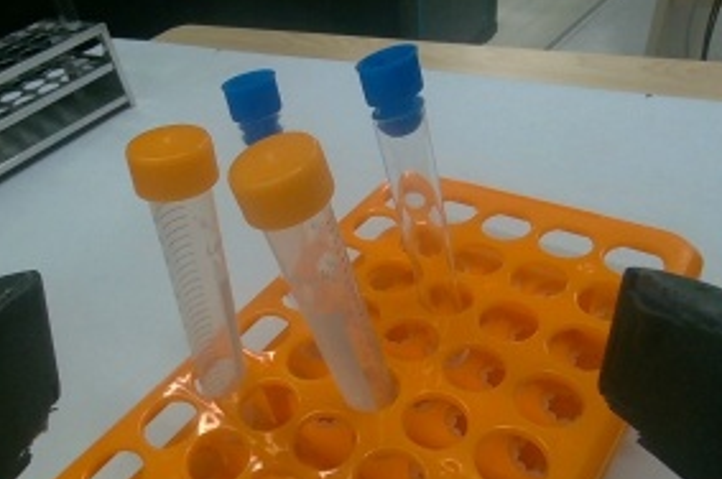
Out of the orange cap at pixel (x=279, y=174) and the blue-capped tube at pixel (x=391, y=77), closest to the camera is the orange cap.
